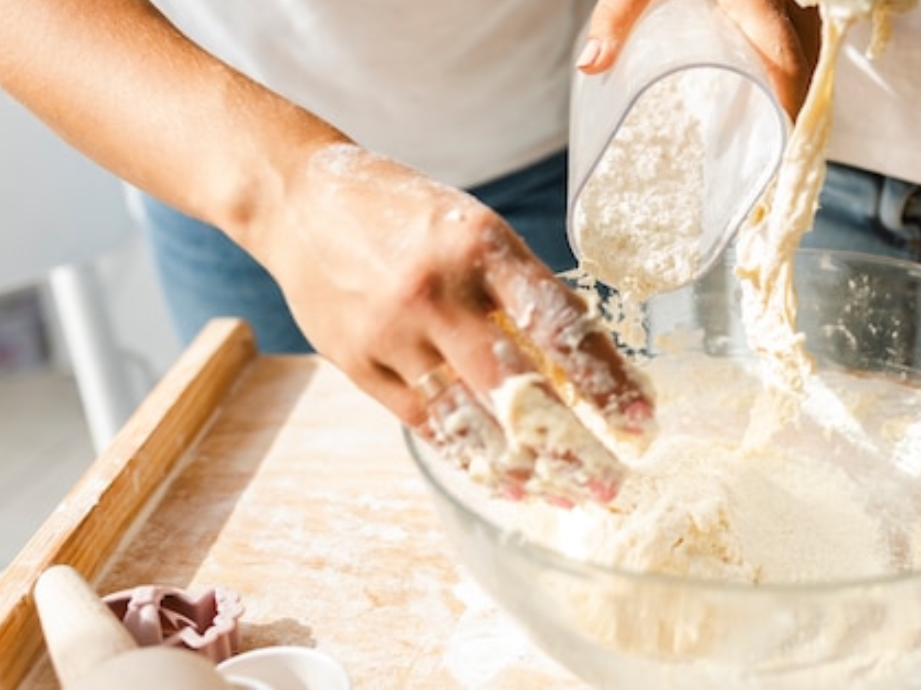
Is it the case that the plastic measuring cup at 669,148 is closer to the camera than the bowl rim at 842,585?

no

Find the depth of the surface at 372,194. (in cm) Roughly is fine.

approx. 62 cm

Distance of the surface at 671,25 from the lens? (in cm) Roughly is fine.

approx. 74 cm

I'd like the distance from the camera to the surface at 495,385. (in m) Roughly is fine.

approx. 0.61 m

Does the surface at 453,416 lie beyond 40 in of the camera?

no

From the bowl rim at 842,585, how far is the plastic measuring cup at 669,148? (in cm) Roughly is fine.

approx. 24 cm

